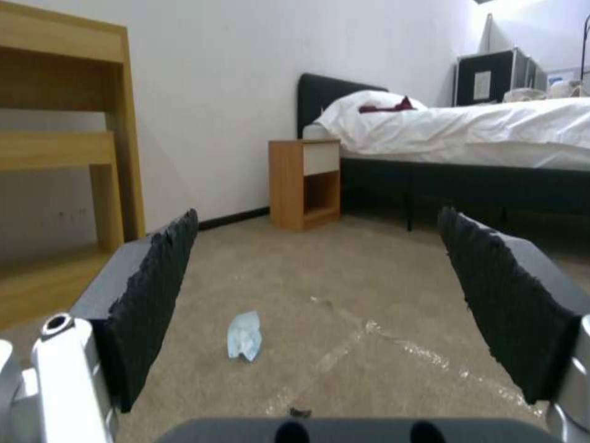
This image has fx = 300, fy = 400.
How far away from the viewer does the spot at pixel 242,138 sit? Estimated at 218 cm.
Tell me how far into the scene the tissue wad located at 245,336 sits, measured from the camera. It's about 88 cm away.
Is it the spot at pixel 306,229 or the spot at pixel 333,39 that's farther from the camera? The more distant is the spot at pixel 333,39.
Tell me by how much the spot at pixel 488,25 is farther from the camera than the spot at pixel 195,320. The spot at pixel 488,25 is 417 cm farther back.
How far away from the viewer does the spot at pixel 39,153 sit? I'd say 104 cm.
